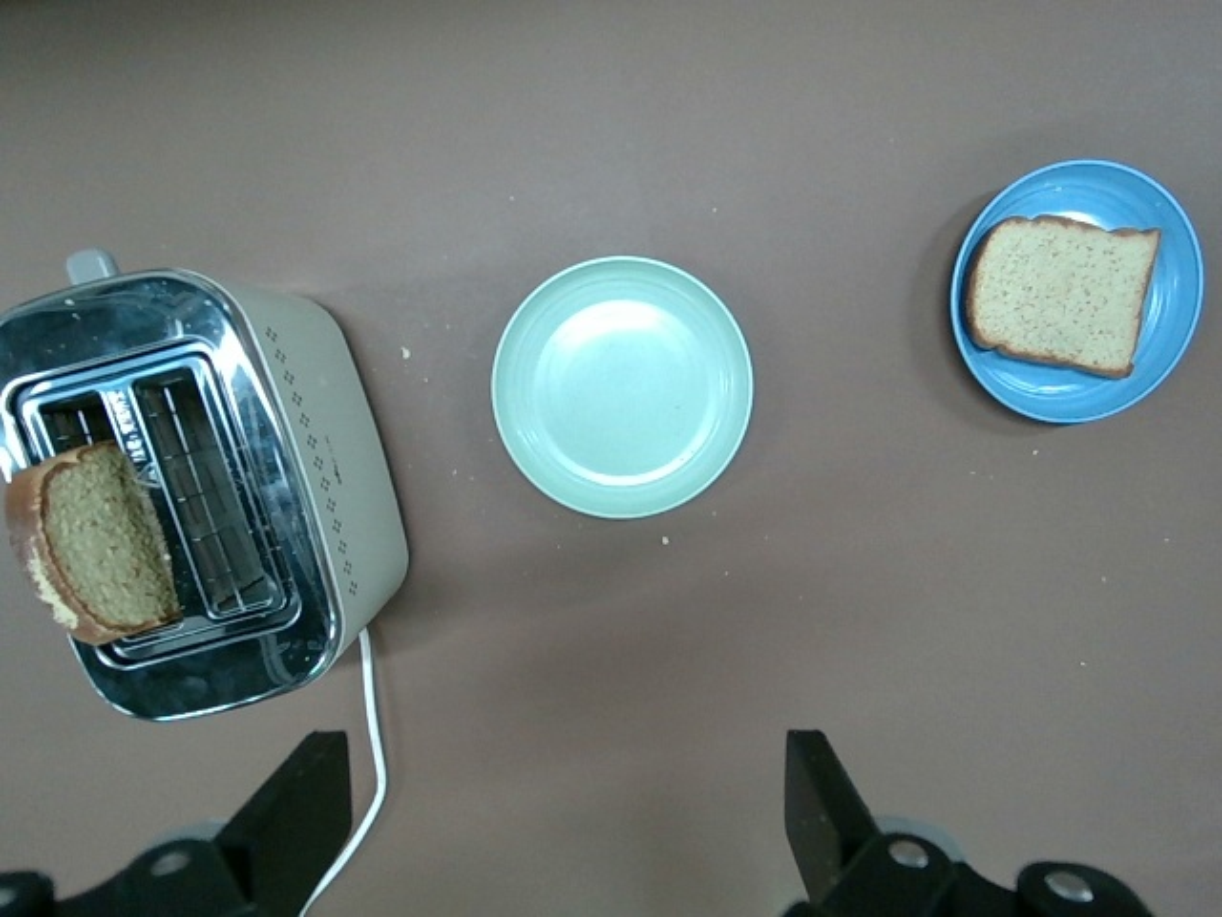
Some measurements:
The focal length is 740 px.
Query: Would the blue plate located at (1110, 195) sit on the left once the photo is rotated through 180 degrees?
Result: Yes.
Query: Suppose you stand behind the camera facing the same way. Which shoulder, right or left, is the blue plate located at (1110, 195) farther from?
Result: Left.
Query: Suppose a camera move to centre the toaster is too large. Which side of centre will the toaster end up on, right or left?
Result: Right.
